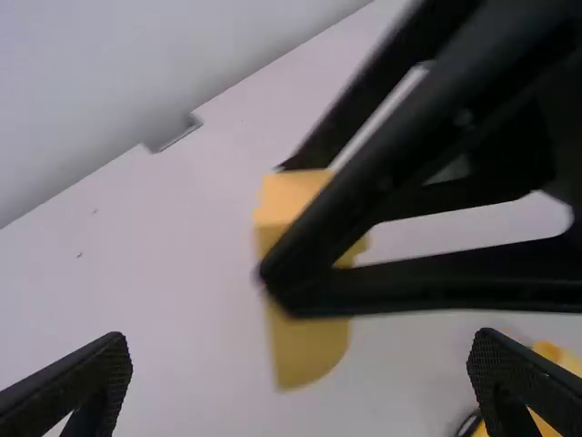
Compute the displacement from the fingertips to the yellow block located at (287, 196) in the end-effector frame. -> 3 millimeters left, 40 millimeters up, 12 millimeters forward.
